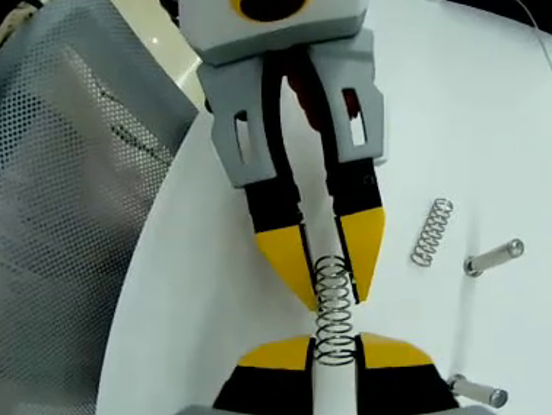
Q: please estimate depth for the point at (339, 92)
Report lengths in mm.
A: 127
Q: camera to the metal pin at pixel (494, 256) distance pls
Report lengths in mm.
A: 158
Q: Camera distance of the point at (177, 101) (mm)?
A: 251
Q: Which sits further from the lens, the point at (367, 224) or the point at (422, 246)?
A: point at (422, 246)
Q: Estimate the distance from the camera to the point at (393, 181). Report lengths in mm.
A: 224
